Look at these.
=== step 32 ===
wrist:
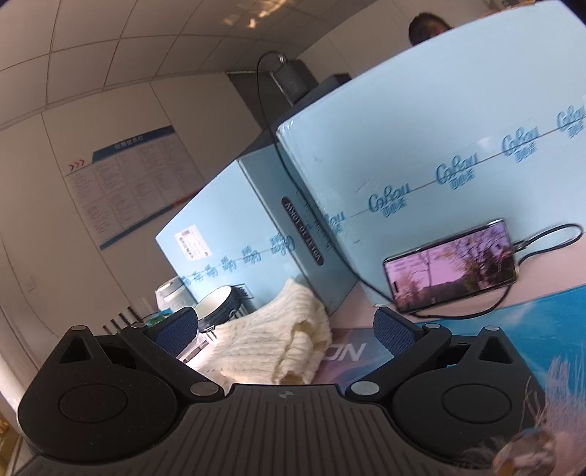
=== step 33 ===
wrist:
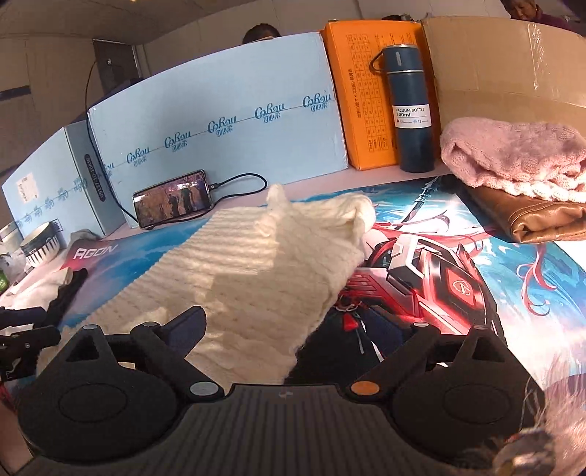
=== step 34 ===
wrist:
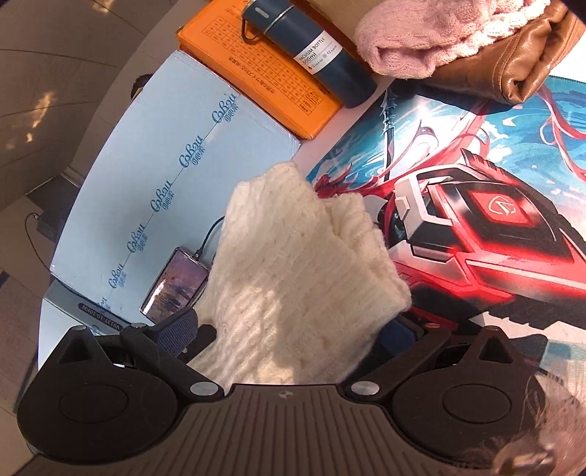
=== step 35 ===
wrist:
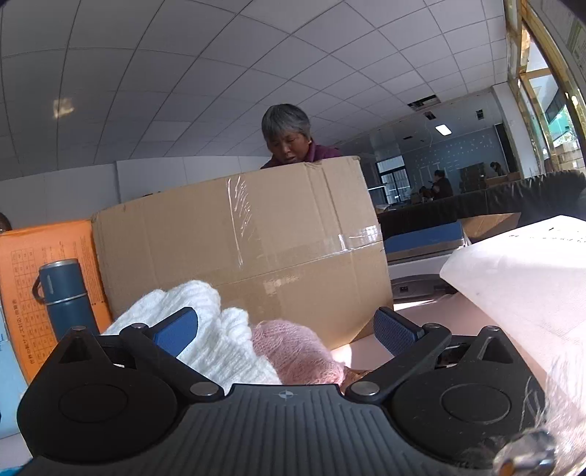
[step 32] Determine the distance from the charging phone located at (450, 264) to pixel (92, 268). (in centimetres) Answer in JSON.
{"estimate_cm": 198.9}
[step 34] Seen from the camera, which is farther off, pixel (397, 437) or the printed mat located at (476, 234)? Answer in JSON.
{"estimate": "printed mat located at (476, 234)"}
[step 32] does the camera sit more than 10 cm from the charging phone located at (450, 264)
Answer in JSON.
{"estimate": true}
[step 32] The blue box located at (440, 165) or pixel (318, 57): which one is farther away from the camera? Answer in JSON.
{"estimate": "pixel (318, 57)"}
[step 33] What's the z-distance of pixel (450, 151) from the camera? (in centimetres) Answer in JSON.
{"estimate_cm": 24.8}
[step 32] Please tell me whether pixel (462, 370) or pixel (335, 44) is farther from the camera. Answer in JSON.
{"estimate": "pixel (335, 44)"}
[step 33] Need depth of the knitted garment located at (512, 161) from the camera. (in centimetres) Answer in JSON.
{"estimate_cm": 21.1}
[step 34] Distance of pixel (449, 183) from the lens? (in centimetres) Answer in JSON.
{"estimate_cm": 15.7}
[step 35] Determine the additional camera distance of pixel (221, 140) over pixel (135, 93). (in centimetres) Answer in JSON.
{"estimate_cm": 198.3}
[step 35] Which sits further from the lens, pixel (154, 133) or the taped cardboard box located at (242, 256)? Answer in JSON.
{"estimate": "pixel (154, 133)"}
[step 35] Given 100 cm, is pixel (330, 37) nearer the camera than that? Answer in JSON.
{"estimate": false}
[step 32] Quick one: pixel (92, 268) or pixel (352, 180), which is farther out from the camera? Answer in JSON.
{"estimate": "pixel (92, 268)"}
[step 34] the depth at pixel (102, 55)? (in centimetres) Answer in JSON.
{"estimate_cm": 206.4}
